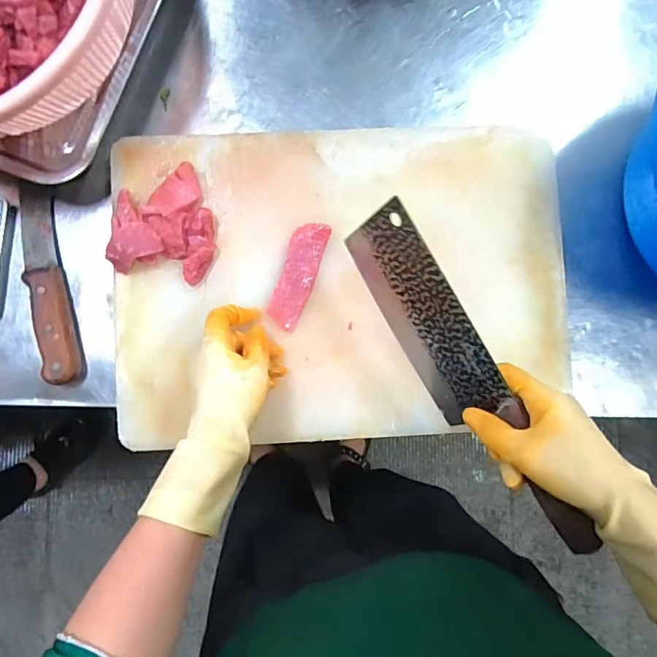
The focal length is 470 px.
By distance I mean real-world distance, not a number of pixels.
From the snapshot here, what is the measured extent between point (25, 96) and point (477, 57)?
42.8cm

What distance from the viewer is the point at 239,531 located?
0.589 metres

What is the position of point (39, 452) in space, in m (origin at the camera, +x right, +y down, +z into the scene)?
(-0.699, 0.299, 1.146)

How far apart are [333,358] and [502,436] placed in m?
0.181

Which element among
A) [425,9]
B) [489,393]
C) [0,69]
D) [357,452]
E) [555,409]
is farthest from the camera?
[357,452]

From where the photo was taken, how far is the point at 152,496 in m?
0.335

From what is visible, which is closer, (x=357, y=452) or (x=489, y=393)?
(x=489, y=393)

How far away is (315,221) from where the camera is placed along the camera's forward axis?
18.64 inches

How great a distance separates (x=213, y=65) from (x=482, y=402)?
1.413 feet

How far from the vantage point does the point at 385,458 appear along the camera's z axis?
4.099ft

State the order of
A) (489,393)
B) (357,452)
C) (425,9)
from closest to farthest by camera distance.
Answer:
(489,393), (425,9), (357,452)

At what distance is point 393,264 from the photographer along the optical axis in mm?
394

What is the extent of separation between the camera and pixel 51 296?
0.461 m

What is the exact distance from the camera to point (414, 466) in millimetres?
1252

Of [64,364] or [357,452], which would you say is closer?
[64,364]

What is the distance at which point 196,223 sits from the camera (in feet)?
1.475

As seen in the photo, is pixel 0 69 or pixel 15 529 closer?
pixel 0 69

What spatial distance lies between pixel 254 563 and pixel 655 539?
1.154ft

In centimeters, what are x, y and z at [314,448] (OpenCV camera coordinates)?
(-3.6, 32.4, 128.1)

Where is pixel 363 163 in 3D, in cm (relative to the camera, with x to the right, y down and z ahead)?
(3.5, -16.5, 47.4)

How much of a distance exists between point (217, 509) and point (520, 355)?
32.1cm

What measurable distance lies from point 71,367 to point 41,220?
0.154 metres

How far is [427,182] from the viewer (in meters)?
0.481
